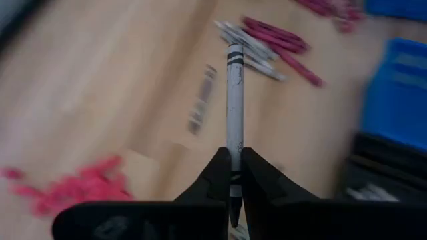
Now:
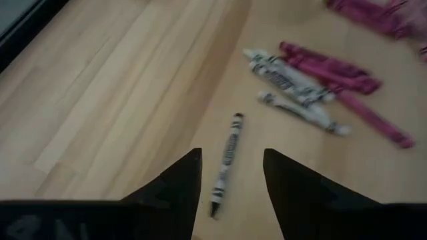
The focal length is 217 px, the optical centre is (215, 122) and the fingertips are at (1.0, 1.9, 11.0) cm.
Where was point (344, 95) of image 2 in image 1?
[284, 54]
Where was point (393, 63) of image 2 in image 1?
[320, 33]
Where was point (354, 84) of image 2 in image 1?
[291, 47]
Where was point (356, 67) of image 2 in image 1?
[294, 35]
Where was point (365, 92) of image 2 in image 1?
[298, 52]
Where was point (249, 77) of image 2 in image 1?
[218, 41]
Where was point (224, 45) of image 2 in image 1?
[201, 18]
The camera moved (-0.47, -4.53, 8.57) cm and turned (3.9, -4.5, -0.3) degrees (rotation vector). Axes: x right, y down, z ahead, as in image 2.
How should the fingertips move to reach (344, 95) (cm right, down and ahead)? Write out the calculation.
Same point in image 1: (284, 54)
Lens distortion: small
Corrected for the turn = (284, 54) rotated by (-3.9, 4.5, 0.3) degrees = (302, 69)
Parallax in x = 302 - 344 = -42 px
Pixels from centre = 302 - 215 = 87 px
Depth = (focal length * move right - pixels from centre * move ahead) / parallax = (217 * (-0.47) - 87 * 8.57) / (-42) = (-101.99 - 745.59) / (-42) = -847.58 / (-42) = 20.2 cm
Right of the camera ~ 12.2 cm
Down from the camera ~ -2.5 cm
From the fingertips = (right, down, depth) - fingertips = (12.2, -2.5, 20.2) - (1.0, 1.9, 11.0) = (11.2, -4.4, 9.2) cm
Between the fingers? no
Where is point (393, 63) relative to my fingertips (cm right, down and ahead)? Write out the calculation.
Same point in image 1: (320, 33)
Lens distortion: small
Corrected for the turn = (320, 33) rotated by (-3.9, 4.5, 0.3) degrees = (339, 47)
Parallax in x = 339 - 393 = -54 px
Pixels from centre = 339 - 215 = 124 px
Depth = (focal length * move right - pixels from centre * move ahead) / parallax = (217 * (-0.47) - 124 * 8.57) / (-54) = (-101.99 - 1062.68) / (-54) = -1164.67 / (-54) = 21.6 cm
Right of the camera ~ 18.1 cm
Down from the camera ~ -5.9 cm
From the fingertips = (right, down, depth) - fingertips = (18.1, -5.9, 21.6) - (1.0, 1.9, 11.0) = (17.1, -7.8, 10.6) cm
Between the fingers? no
